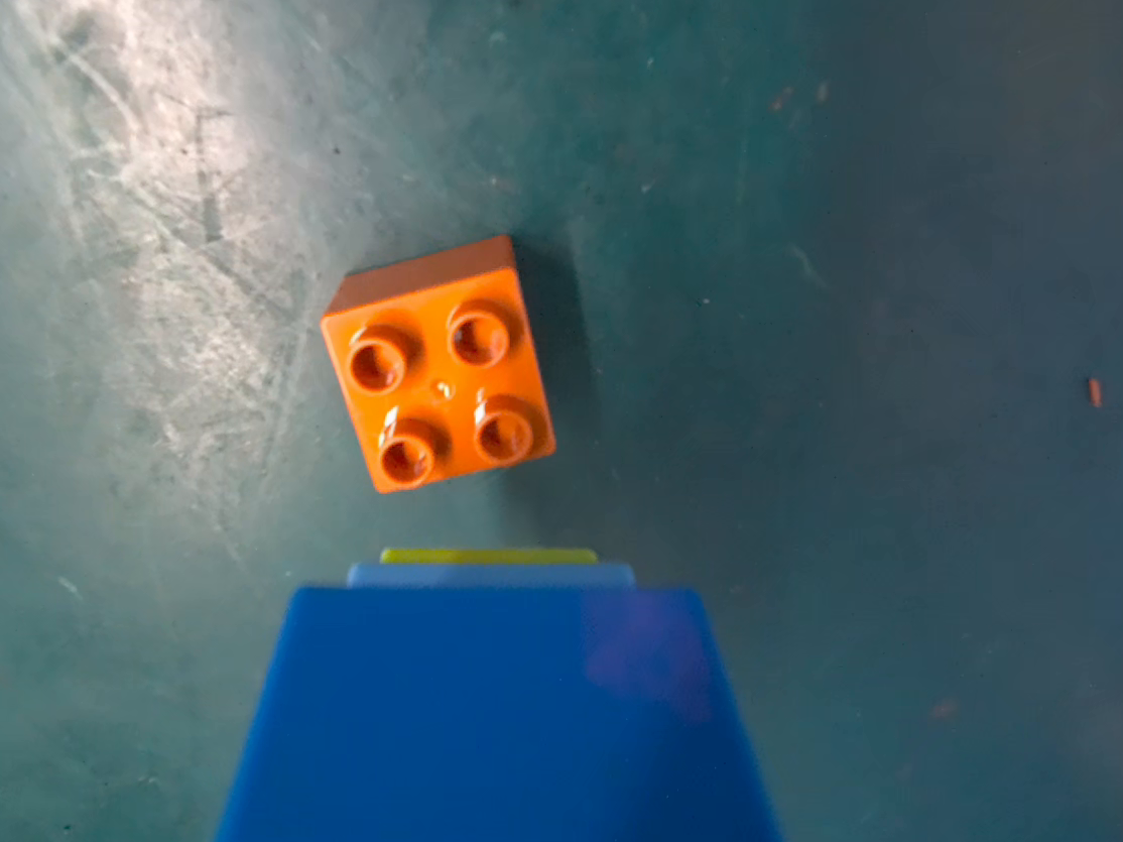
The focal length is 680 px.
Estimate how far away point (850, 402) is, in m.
0.13
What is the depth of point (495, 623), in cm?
7.4
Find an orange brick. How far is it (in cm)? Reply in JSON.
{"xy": [425, 323], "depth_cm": 10.9}
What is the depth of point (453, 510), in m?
0.14
